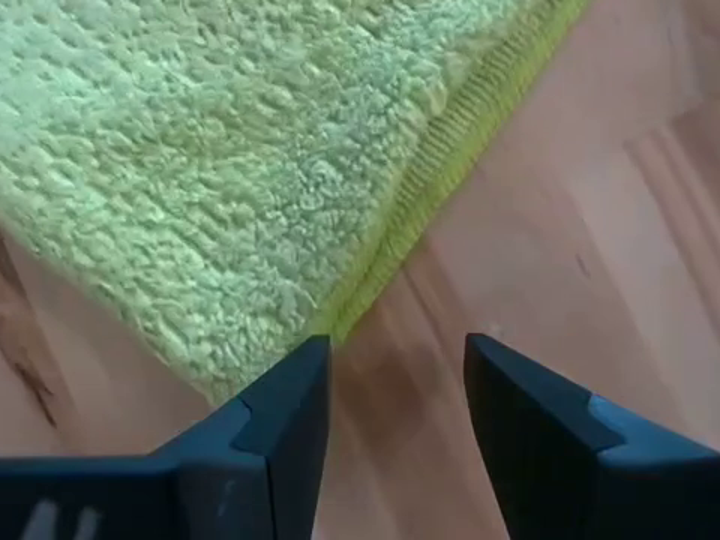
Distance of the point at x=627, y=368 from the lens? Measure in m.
It's roughly 0.114 m from the lens.
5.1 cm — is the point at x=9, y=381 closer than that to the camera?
nope
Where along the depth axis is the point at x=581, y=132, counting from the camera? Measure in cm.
Somewhere near 11.7 cm.
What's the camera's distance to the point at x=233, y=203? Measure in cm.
Around 10.8 cm.
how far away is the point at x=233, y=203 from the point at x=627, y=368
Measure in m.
My estimate is 0.099 m.
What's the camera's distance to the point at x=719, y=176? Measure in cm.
About 11.4 cm.
